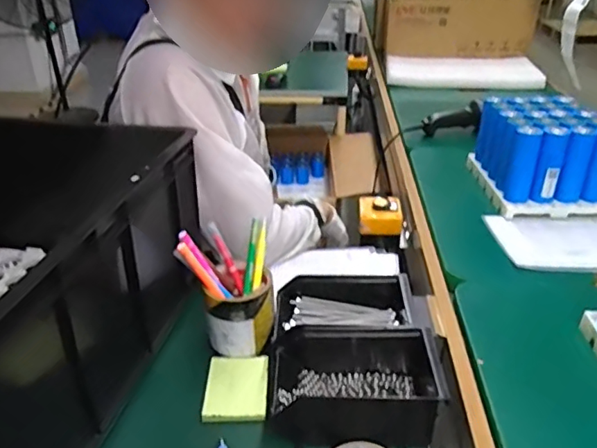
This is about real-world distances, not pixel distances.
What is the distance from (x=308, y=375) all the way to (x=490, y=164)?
22.81 inches

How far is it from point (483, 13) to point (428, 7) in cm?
18.2

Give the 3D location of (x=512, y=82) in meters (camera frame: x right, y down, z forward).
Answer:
(0.640, -0.423, 1.602)

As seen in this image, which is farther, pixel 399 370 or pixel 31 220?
pixel 31 220

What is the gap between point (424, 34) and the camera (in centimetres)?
180.3

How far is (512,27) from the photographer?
1.772 metres

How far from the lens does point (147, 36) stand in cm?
84.5

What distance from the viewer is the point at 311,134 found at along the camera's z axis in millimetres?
1787

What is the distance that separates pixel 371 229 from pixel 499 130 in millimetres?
280

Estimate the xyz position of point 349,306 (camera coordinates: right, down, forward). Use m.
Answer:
(0.068, 0.109, 0.707)

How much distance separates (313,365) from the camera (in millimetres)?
637

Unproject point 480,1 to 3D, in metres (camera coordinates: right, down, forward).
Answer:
(0.588, -0.722, 1.732)

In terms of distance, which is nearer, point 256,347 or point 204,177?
point 256,347

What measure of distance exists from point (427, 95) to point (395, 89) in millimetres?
99

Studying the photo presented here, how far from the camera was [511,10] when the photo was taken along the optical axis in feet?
5.717

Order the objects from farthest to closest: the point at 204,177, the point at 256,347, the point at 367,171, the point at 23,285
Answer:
the point at 367,171 → the point at 204,177 → the point at 256,347 → the point at 23,285

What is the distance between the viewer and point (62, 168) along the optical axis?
2.931ft

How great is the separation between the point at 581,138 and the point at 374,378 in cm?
52.8

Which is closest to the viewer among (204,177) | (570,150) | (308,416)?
(308,416)

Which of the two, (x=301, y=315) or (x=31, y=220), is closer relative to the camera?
(x=301, y=315)

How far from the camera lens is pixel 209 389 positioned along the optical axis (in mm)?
626

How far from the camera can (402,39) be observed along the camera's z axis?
1798 millimetres

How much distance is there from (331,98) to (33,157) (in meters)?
1.150
